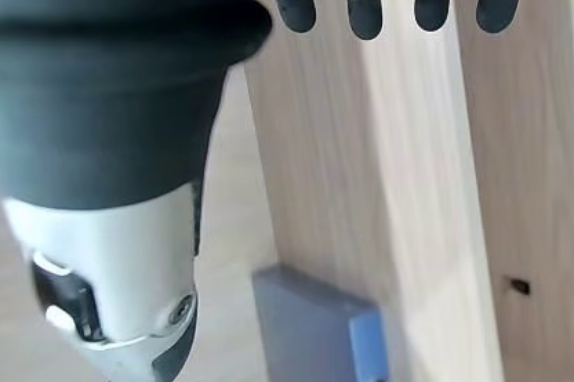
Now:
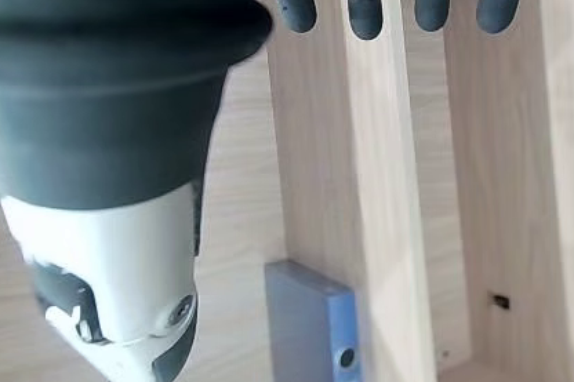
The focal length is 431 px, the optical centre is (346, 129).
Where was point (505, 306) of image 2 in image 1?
[525, 291]
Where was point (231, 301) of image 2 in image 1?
[212, 322]
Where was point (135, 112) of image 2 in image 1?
on the gripper
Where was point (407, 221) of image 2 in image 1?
[462, 220]
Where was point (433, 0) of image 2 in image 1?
on the gripper
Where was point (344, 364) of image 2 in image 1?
out of view
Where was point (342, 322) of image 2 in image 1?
[367, 348]
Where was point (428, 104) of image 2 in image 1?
hidden
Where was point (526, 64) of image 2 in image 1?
[547, 11]
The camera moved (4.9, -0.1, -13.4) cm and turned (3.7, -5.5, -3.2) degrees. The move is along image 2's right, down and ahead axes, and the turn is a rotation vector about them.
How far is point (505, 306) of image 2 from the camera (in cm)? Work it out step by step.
In image 1: (525, 291)
Lens distortion: small
With the camera's turn undone = (525, 291) rotated by (-3.7, 5.5, 3.2) degrees = (571, 344)
Shift in x = 571 − 505 = 66 px
Pixels from centre = 571 − 346 = 225 px
Depth = (focal length × move right − pixels from centre × move ahead) ÷ shift = (431 × 4.9 − 225 × (-13.4)) ÷ 66 = (2111.9 − (-3015)) ÷ 66 = 5126.9 ÷ 66 = 77.7 cm
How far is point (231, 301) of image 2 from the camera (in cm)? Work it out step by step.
In image 1: (212, 322)
Lens distortion: small
With the camera's turn undone = (212, 322) rotated by (-3.7, 5.5, 3.2) degrees = (242, 344)
Shift in y = 344 − 301 = 43 px
Pixels from centre = 344 − 129 = 215 px
Depth = (focal length × move down − pixels from centre × move ahead) ÷ shift = (431 × (-0.1) − 215 × (-13.4)) ÷ 43 = (-43.1 − (-2881)) ÷ 43 = 2837.9 ÷ 43 = 66.0 cm
